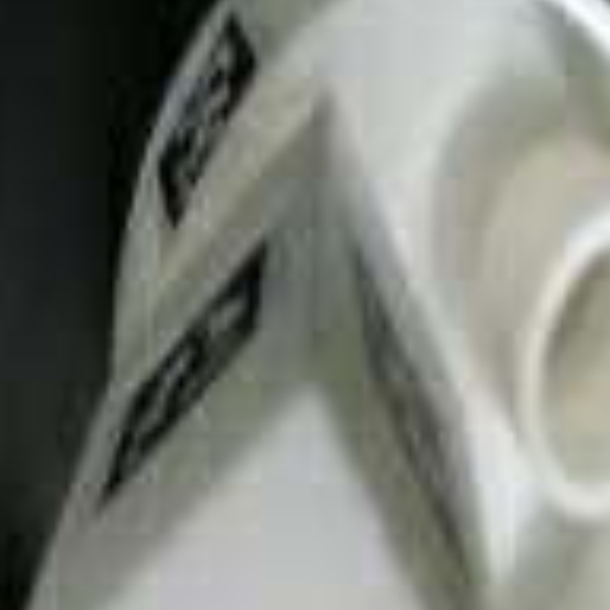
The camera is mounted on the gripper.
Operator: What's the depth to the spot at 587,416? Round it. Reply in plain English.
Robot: The spot at 587,416 has a depth from the camera of 19 cm.
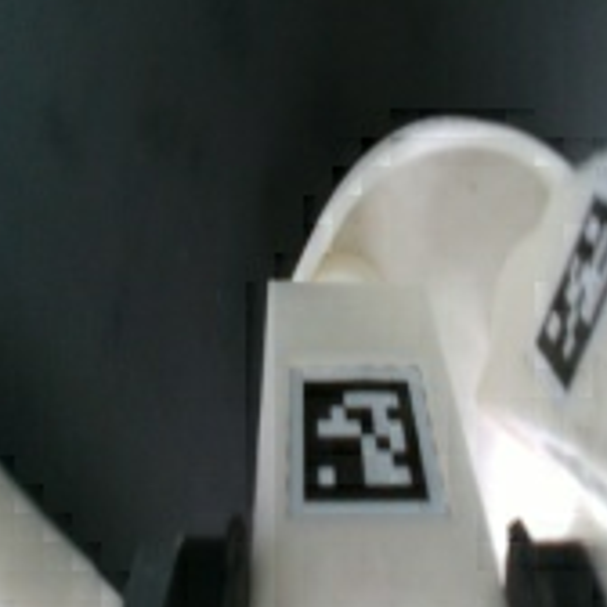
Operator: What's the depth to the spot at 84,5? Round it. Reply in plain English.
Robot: The spot at 84,5 has a depth from the camera of 17 cm.
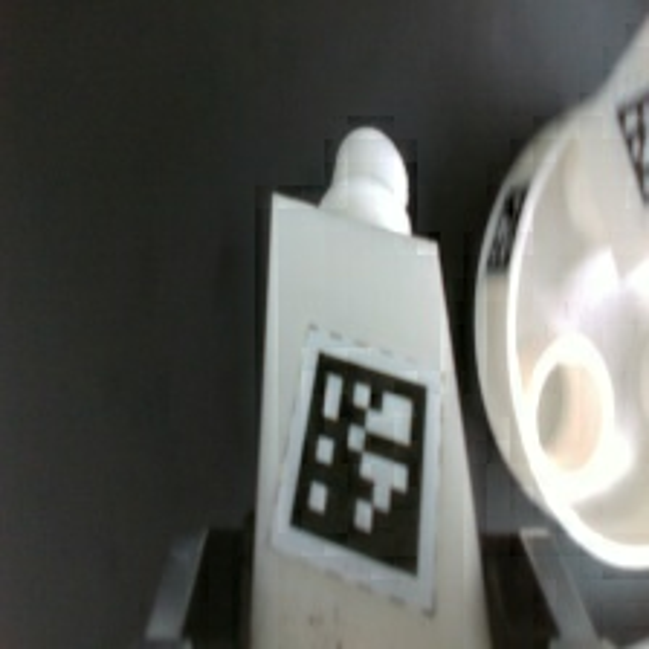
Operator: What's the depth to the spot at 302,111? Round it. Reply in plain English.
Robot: The spot at 302,111 has a depth from the camera of 19 cm.
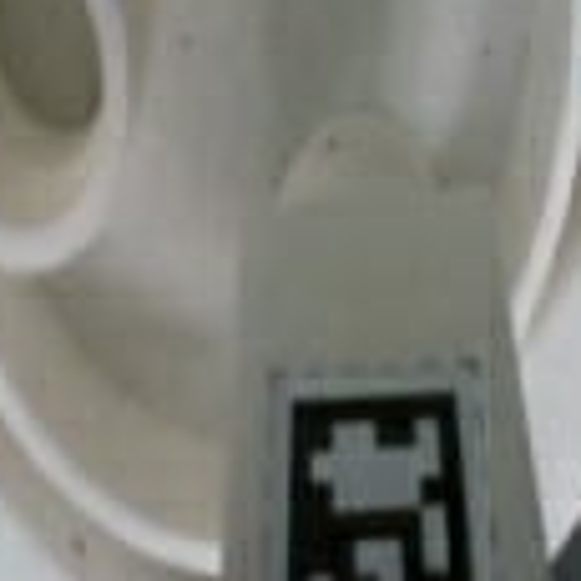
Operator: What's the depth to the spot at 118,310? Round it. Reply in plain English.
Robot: The spot at 118,310 has a depth from the camera of 15 cm.
